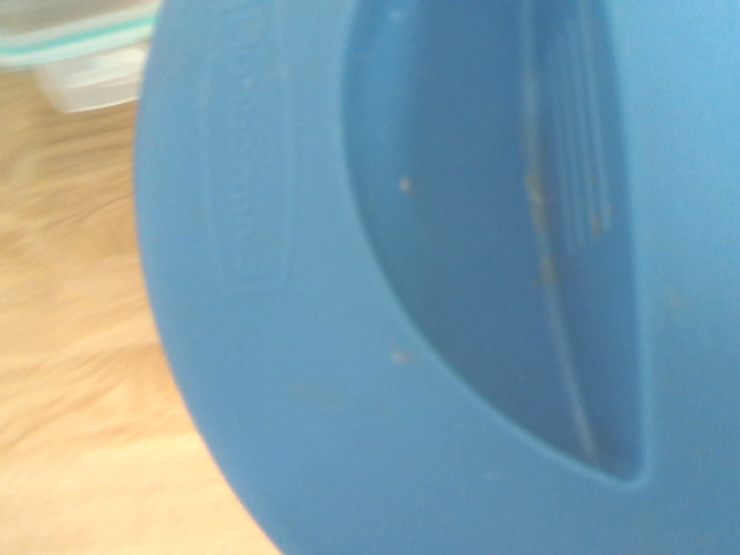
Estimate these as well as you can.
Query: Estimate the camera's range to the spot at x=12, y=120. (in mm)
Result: Around 403 mm.
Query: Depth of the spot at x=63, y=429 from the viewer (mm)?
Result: Around 372 mm.
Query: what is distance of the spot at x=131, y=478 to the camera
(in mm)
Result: Around 368 mm.
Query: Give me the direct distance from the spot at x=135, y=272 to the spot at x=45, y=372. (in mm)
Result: Around 70 mm.
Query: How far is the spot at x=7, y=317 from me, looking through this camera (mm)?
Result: Around 382 mm.
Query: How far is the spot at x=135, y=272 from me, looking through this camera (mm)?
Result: Around 388 mm.
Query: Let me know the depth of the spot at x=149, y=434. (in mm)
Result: Around 372 mm.
